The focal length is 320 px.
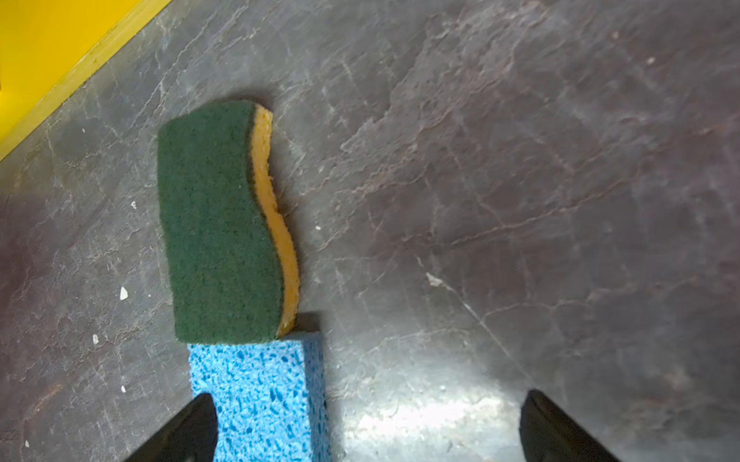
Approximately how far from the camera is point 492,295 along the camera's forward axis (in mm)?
133

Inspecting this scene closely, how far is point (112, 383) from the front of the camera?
0.750ft

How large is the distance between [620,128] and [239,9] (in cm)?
19.3

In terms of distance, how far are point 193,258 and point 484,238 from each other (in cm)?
13.9

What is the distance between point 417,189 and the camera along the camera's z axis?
0.144m

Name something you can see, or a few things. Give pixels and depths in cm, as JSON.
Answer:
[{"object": "wavy scourer", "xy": [219, 228], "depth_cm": 15.5}]

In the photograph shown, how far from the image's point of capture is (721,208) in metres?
0.107

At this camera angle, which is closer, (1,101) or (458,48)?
(458,48)

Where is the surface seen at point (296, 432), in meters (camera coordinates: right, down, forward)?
(-0.035, 0.088, 0.150)

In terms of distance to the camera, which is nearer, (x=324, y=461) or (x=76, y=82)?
(x=324, y=461)

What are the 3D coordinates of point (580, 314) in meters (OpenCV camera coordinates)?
(0.078, 0.029, 0.122)

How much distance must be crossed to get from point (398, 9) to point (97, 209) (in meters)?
0.244

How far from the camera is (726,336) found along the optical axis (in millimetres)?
107

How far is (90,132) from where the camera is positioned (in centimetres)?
23.4

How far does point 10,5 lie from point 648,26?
422 millimetres

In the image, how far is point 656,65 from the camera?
0.368ft

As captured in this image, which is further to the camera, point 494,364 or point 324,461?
point 324,461

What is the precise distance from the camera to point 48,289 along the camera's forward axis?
0.849ft
